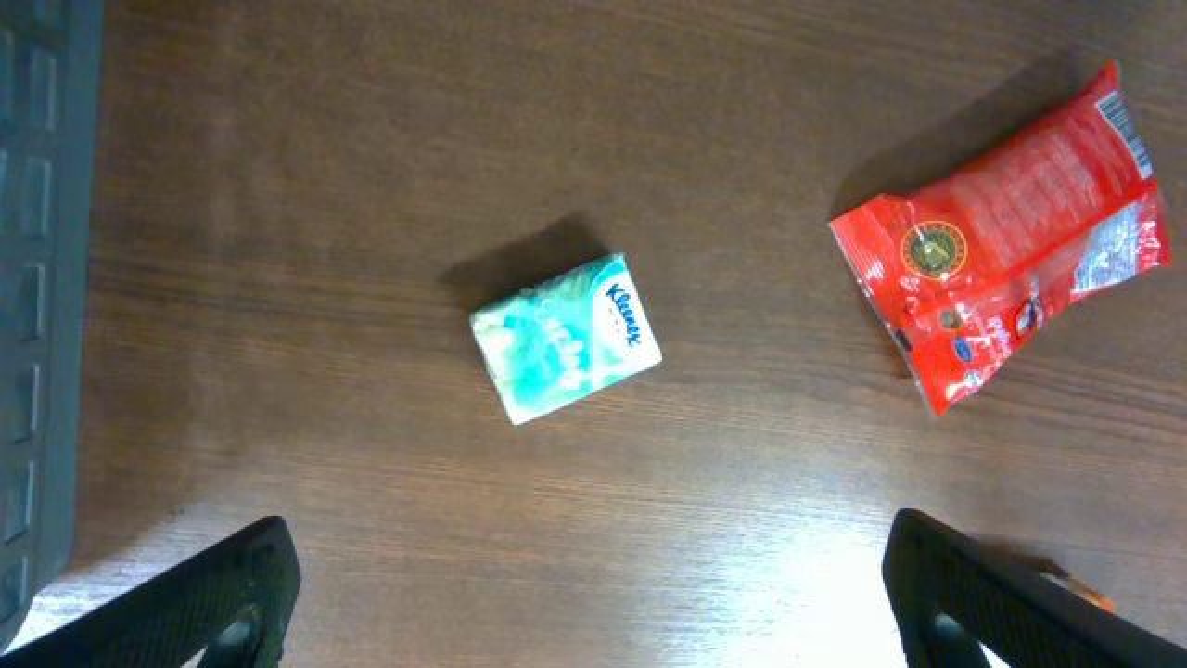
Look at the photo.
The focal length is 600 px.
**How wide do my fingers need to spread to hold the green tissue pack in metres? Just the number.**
0.073

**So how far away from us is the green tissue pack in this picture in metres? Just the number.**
0.264

